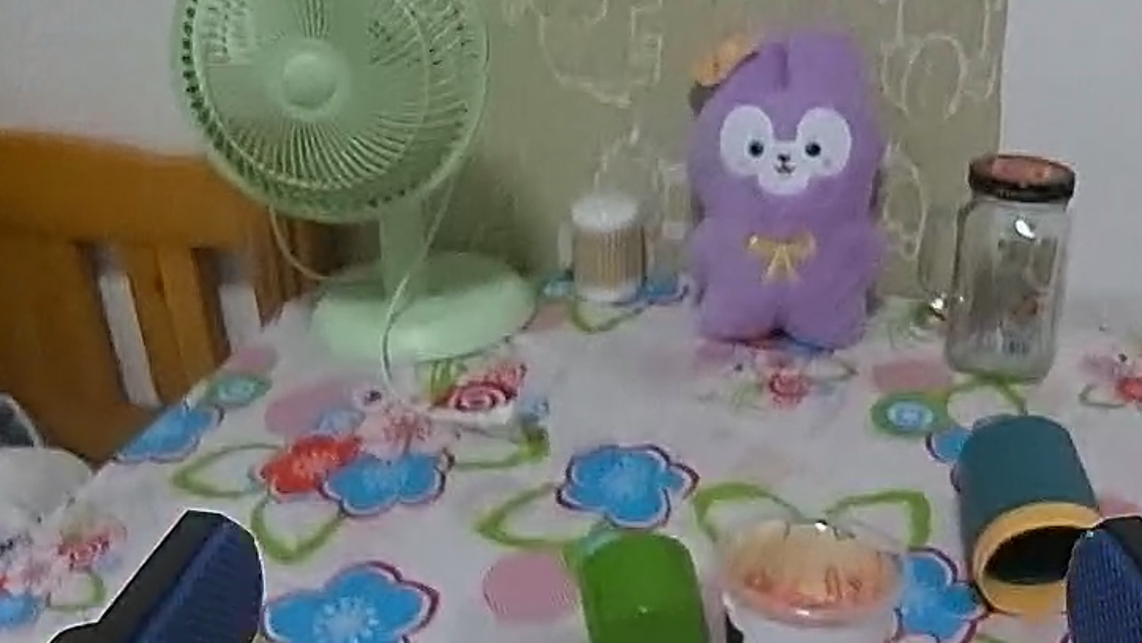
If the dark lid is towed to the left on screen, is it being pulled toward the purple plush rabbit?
Yes
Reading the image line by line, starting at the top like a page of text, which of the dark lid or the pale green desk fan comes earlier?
The pale green desk fan
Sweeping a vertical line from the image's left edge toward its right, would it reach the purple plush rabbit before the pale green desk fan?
No
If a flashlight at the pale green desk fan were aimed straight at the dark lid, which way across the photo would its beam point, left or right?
Right
